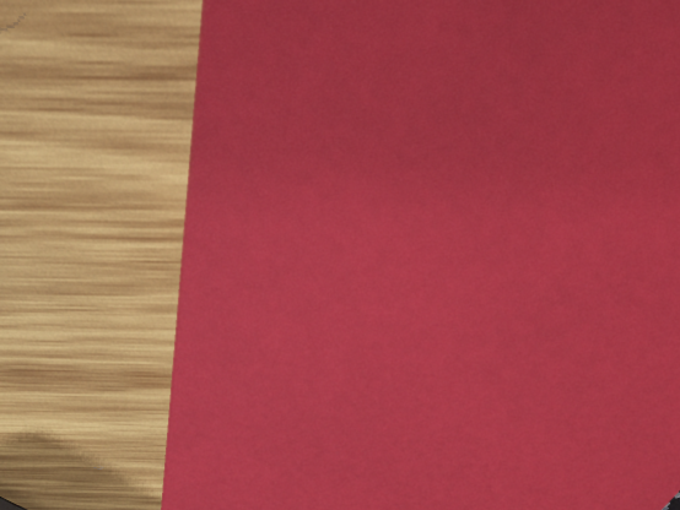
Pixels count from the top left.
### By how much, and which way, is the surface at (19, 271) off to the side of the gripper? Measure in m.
My estimate is 0.087 m to the left.

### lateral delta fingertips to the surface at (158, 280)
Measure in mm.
Around 57 mm to the left.

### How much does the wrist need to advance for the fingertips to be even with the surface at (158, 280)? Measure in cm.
1.6 cm in the pointing direction.

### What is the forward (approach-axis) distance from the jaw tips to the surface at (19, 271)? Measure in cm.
I'd say 1.6 cm.

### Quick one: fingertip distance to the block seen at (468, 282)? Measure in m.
Roughly 0.093 m.

